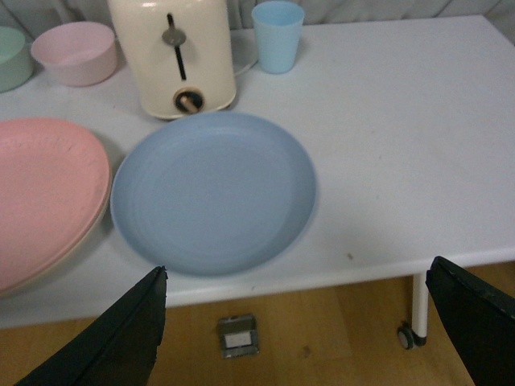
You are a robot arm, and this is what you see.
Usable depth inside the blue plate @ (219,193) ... 0.9 inches
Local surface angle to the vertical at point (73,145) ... 56°
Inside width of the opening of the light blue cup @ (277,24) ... 2.6 inches
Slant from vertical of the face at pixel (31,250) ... 85°
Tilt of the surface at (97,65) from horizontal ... 84°
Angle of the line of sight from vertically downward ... 35°
